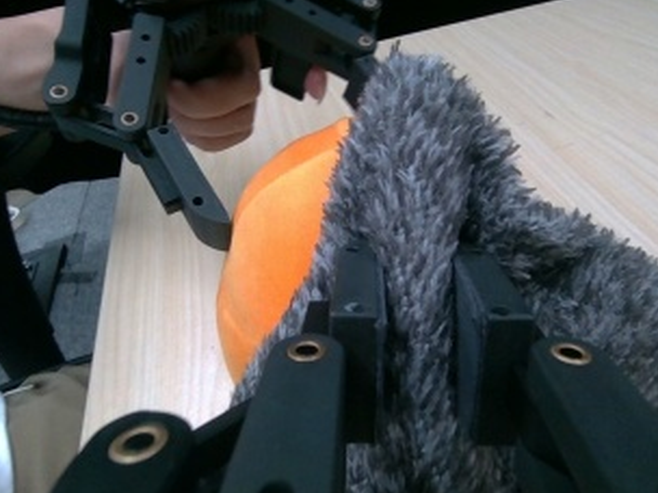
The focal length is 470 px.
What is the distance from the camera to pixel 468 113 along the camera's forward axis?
0.318 feet

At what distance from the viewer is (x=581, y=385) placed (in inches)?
2.31

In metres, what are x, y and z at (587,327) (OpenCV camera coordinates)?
(0.055, 0.017, 0.096)

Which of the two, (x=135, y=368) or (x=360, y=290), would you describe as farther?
(x=135, y=368)

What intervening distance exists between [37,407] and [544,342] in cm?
37.0

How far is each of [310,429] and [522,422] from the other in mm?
37

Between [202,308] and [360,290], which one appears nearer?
[360,290]

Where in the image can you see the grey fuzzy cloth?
(468, 200)

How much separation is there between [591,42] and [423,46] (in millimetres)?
169

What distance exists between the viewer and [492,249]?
10.0cm

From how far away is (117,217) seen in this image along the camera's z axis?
1.176ft

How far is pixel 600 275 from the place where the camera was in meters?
0.098

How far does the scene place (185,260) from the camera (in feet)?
1.018

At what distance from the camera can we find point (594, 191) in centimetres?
29.1

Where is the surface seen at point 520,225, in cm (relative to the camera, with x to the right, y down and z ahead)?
(4.1, -0.4, 9.8)

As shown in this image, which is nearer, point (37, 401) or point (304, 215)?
point (304, 215)

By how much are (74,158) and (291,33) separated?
1.368 metres

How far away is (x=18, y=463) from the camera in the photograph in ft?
1.021
